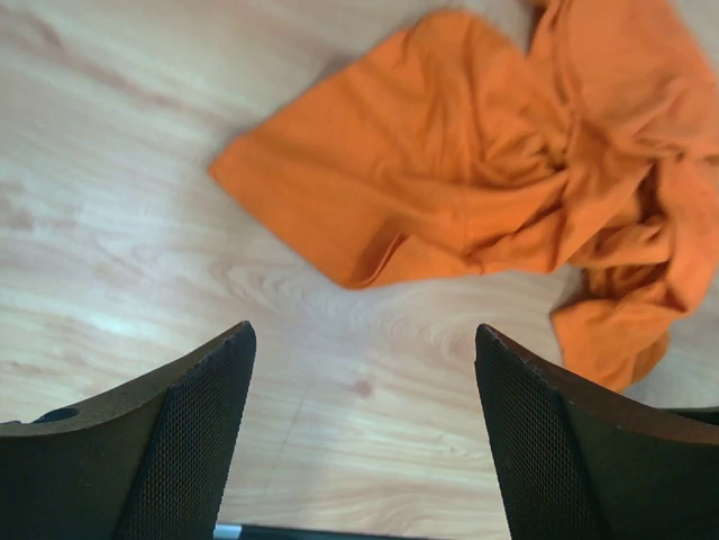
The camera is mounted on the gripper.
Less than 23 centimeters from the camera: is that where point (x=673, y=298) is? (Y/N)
N
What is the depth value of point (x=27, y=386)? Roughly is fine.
24 centimeters
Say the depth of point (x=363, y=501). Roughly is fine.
33 centimeters
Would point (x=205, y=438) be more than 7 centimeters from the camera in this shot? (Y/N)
Y
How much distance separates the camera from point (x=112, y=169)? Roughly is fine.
23 centimeters
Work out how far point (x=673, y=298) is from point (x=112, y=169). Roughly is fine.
39 centimeters
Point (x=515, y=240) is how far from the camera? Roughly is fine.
30 centimeters
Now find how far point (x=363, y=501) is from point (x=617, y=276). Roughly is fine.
26 centimeters
